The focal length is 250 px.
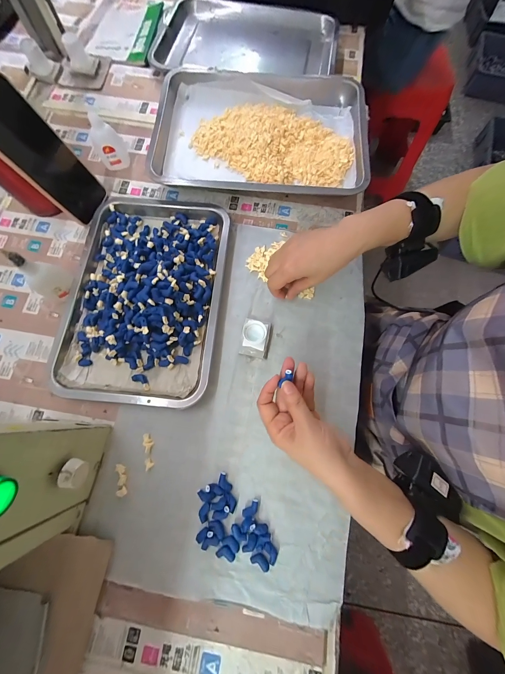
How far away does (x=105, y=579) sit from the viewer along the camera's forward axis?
27.8cm

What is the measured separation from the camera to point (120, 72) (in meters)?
0.488

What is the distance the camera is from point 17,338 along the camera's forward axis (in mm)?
360

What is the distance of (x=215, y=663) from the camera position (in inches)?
10.25

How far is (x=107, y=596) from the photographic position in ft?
0.902

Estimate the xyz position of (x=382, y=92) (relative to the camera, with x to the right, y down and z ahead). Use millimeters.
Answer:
(422, -793, 819)

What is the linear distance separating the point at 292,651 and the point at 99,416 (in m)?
0.336

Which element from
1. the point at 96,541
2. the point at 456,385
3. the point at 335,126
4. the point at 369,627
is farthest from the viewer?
the point at 369,627

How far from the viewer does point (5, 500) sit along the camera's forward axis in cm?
18.3

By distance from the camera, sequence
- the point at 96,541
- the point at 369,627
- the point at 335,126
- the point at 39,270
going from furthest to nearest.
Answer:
1. the point at 369,627
2. the point at 335,126
3. the point at 39,270
4. the point at 96,541

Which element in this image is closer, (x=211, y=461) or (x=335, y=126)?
(x=211, y=461)

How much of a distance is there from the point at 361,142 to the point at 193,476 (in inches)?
21.75

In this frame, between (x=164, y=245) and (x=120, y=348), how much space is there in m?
0.165

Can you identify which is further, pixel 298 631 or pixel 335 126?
pixel 335 126

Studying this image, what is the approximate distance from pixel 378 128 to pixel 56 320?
5.263 ft

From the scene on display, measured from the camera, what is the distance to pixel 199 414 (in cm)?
32.8

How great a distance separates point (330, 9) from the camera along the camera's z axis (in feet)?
1.779

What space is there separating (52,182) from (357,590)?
134.8cm

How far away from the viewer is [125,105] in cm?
47.2

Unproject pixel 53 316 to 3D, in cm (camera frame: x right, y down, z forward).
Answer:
(-29.1, -3.0, 37.0)

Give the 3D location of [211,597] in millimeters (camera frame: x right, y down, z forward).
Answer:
(-45, 283, 274)

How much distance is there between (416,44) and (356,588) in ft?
5.578

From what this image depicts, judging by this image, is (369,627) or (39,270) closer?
(39,270)
